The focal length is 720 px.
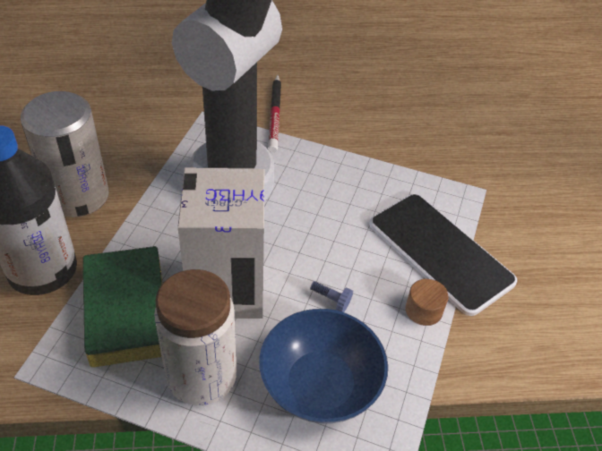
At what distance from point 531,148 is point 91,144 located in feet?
1.67

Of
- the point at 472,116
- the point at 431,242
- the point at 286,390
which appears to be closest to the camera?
the point at 286,390

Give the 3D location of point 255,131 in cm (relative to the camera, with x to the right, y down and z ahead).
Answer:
(-4.6, -9.6, 73.6)

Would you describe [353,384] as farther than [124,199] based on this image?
No

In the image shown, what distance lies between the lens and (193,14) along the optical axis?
0.62 metres

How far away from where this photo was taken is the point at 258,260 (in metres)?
0.62

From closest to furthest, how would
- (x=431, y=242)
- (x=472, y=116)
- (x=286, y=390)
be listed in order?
1. (x=286, y=390)
2. (x=431, y=242)
3. (x=472, y=116)

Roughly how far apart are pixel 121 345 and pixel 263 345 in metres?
0.12

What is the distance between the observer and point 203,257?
24.10 inches

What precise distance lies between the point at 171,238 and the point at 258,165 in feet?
0.40

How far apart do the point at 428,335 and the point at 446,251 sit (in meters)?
0.10

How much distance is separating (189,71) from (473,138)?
1.246ft

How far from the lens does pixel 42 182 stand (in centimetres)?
61.6

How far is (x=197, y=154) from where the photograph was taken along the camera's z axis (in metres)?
0.78

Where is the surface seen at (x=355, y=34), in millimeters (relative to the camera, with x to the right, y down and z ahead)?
(76, -267, 1005)

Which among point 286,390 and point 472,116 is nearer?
point 286,390

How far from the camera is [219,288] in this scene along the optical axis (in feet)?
1.83

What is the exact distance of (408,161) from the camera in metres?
0.84

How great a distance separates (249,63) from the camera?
25.27 inches

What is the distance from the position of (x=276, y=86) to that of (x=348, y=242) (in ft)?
0.84

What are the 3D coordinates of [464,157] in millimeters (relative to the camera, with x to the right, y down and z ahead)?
(192, -79, 848)

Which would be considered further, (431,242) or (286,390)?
(431,242)

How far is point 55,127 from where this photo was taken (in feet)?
2.20
